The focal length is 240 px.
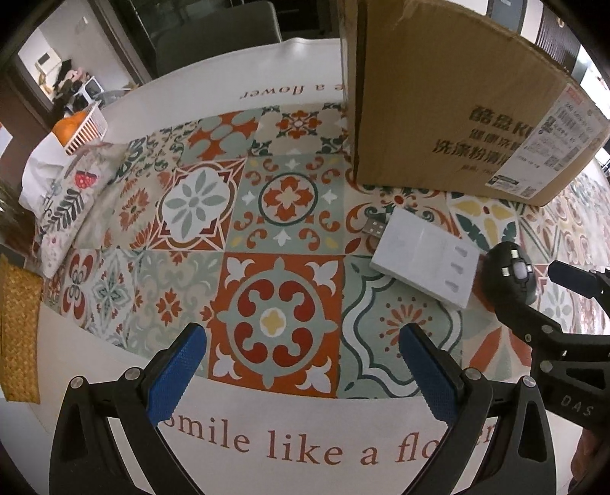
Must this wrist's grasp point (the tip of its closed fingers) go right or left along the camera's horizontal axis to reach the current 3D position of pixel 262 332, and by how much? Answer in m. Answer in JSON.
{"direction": "left", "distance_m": 0.027}

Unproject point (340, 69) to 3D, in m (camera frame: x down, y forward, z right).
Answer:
(-0.290, 0.268, 0.058)

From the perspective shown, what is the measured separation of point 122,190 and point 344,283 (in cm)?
29.9

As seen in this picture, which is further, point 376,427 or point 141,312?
point 141,312

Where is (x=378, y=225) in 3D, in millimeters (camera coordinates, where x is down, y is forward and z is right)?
(-25, 169, 58)

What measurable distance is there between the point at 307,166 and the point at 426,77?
135 mm

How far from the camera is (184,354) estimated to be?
0.281 ft

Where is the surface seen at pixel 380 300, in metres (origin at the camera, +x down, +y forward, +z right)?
(0.029, 0.155, 0.054)

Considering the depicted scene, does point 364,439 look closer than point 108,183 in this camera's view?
Yes

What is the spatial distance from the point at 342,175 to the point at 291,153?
0.056 m

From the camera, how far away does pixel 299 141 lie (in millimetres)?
214

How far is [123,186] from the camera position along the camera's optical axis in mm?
238

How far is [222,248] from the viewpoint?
0.602ft

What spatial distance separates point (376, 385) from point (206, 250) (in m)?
0.166

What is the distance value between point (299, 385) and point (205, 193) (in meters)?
0.187

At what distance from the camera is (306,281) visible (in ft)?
0.543

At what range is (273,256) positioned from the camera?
175mm

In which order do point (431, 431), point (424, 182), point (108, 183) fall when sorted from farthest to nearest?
point (108, 183) > point (424, 182) > point (431, 431)

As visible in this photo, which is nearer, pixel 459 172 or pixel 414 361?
pixel 414 361

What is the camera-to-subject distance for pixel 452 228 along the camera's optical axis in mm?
164

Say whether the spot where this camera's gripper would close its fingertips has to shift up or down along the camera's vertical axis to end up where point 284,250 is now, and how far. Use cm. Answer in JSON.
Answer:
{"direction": "up", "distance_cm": 4.1}

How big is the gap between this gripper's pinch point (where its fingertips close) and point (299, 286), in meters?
0.038

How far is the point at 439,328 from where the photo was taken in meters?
0.141

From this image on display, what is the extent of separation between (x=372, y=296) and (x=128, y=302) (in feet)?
0.718

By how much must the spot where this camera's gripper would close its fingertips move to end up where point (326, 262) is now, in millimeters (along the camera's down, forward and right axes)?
(-32, 38, 18)

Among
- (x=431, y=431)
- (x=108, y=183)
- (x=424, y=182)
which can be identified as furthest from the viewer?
(x=108, y=183)

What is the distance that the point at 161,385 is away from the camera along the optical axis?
0.211ft
